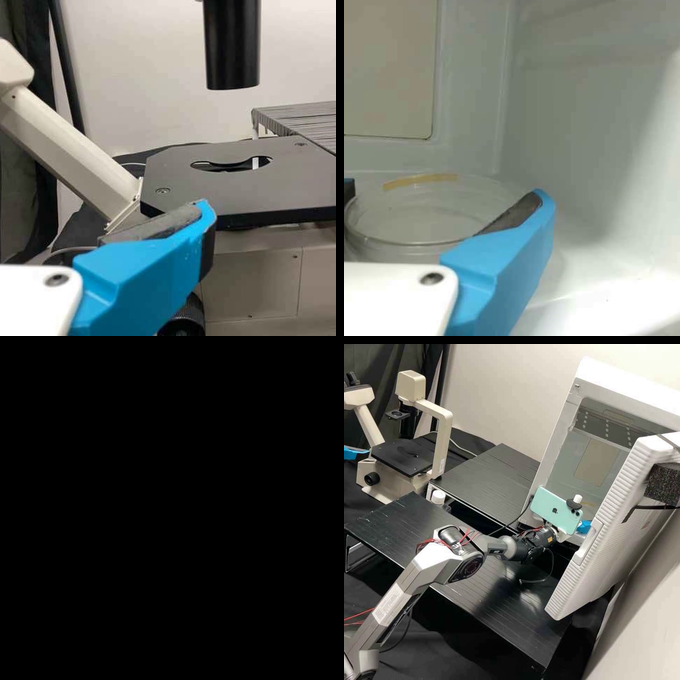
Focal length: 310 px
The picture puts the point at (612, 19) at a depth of 22.5 centimetres.
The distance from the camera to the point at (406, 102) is 34.1 centimetres.
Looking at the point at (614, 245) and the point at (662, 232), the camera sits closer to the point at (662, 232).
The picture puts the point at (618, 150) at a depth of 21.7 centimetres.
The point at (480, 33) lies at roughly 34.9 centimetres from the camera.
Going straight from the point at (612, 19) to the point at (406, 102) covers 22.0 centimetres.
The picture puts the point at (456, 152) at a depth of 37.2 centimetres.
